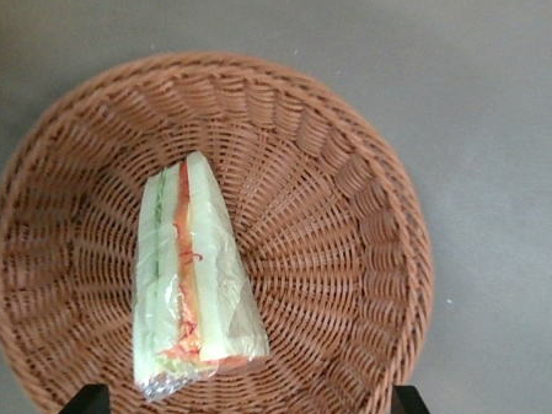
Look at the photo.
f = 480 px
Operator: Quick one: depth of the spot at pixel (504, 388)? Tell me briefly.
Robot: Roughly 35.0 centimetres.
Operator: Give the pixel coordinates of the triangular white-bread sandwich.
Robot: (191, 277)
